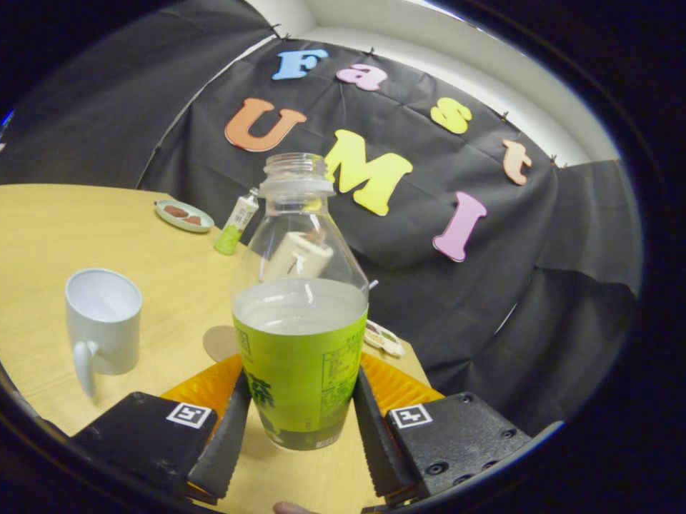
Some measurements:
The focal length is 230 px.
the spot at pixel (284,263) camera distance = 8.9 cm
camera-to-spot at pixel (457,308) distance = 79.2 cm
sensor-to-round coaster near (220,342) distance = 26.9 cm
the capless bottle near (299,335) depth value = 8.1 cm
the spot at pixel (379,97) range from camera = 79.4 cm
estimated depth of the spot at pixel (475,267) = 79.3 cm
viewer distance to the spot at pixel (257,145) = 77.8 cm
Distance (the round coaster near (220,342), the capless bottle near (299,335)) = 26.3 cm
